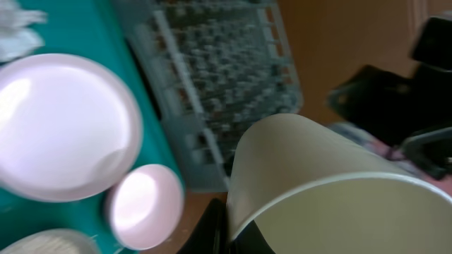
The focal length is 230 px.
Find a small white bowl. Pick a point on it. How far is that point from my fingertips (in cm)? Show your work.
Where the fingertips would meet: at (224, 208), depth ≈ 9.5 cm
Small white bowl: at (145, 203), depth ≈ 37.6 cm
Forward = object depth - fingertip depth = 37.6 - 9.5 = 28.1 cm
Right of the fingertips ≈ -13.3 cm
Down from the fingertips ≈ 9.1 cm
Distance = sqrt(forward^2 + right^2 + down^2) = sqrt(28.1^2 + (-13.3)^2 + 9.1^2) = 32.4 cm
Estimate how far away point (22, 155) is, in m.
0.26
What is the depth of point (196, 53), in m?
0.49
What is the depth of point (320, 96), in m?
0.89
